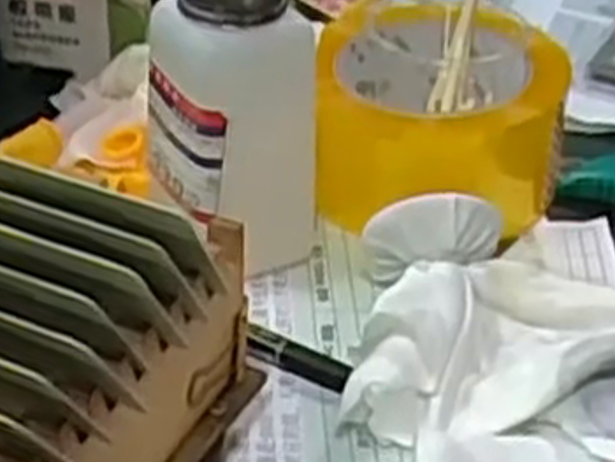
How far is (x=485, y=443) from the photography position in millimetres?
421

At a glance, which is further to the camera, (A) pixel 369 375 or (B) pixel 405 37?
(B) pixel 405 37

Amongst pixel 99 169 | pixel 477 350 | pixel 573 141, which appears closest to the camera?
pixel 477 350

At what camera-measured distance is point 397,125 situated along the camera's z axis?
0.49 m

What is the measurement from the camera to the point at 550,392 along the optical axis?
43.6 cm

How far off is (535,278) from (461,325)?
0.04 metres

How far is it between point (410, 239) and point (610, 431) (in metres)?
0.10

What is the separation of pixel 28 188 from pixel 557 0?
420 mm

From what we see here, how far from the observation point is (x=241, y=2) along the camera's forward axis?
0.43 metres

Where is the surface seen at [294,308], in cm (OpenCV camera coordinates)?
(-0.5, 2.9, 48.0)

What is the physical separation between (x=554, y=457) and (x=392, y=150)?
0.14 metres

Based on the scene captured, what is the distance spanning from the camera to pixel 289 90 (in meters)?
0.47

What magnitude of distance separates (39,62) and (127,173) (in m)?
0.10

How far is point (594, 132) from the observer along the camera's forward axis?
58.5 cm

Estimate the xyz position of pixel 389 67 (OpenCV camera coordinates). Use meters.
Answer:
(0.035, -0.070, 0.546)

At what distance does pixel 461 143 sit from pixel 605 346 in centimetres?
9.9

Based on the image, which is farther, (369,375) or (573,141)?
(573,141)

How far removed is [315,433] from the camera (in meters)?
0.42

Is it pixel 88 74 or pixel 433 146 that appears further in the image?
pixel 88 74

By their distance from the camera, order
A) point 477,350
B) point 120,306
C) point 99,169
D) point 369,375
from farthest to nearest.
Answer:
point 99,169
point 477,350
point 369,375
point 120,306

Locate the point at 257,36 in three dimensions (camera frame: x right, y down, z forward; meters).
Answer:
(-0.017, -0.067, 0.437)

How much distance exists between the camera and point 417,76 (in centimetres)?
55.5

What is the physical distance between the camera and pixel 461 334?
17.62 inches
